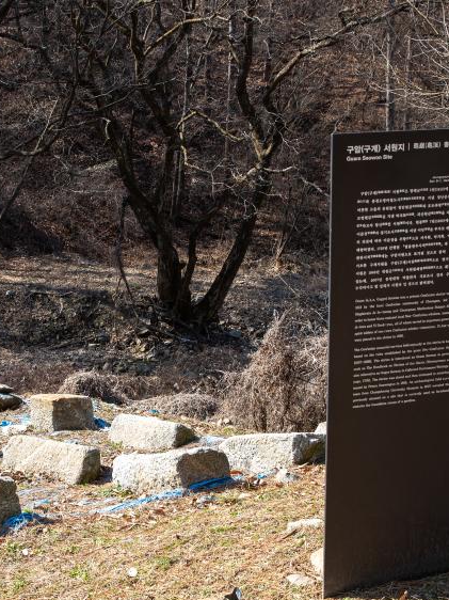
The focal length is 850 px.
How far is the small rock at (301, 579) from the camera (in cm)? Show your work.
Endpoints: (285, 578), (317, 581)
Physical size ≈ 17.8 cm
Size in pixels = √((317 − 285)² + (581 − 578)²) = 32 px
Distance = focal length × physical size ÷ size in pixels = 850 × 17.8 ÷ 32 = 472.8 cm
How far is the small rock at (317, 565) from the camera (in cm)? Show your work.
Endpoints: (321, 547), (321, 579)
Physical size ≈ 18.0 cm
Size in pixels = 579 − 547 = 32 px
Distance = focal length × physical size ÷ size in pixels = 850 × 18.0 ÷ 32 = 478.1 cm
